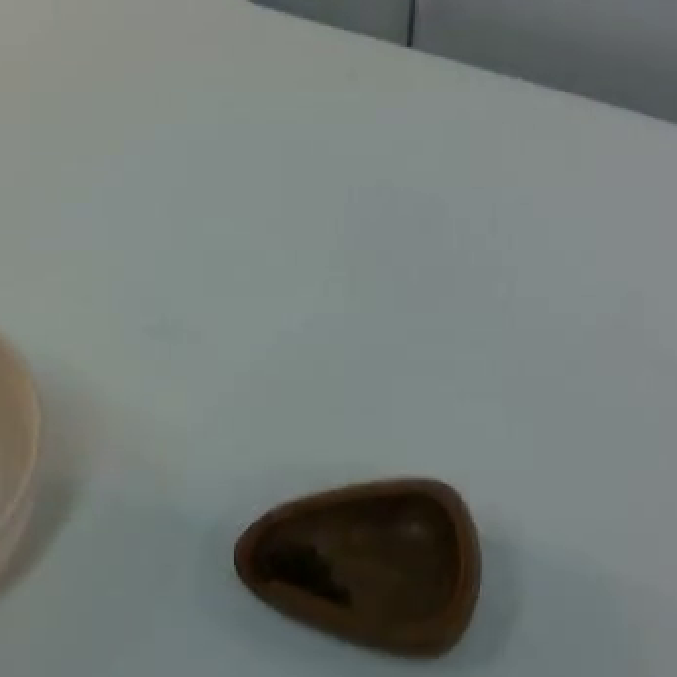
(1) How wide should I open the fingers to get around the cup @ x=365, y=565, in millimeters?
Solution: 65 mm or so.
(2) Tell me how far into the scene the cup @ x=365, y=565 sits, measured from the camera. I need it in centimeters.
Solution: Approximately 48.1 cm.
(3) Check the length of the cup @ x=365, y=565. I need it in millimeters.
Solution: Estimated 93 mm.
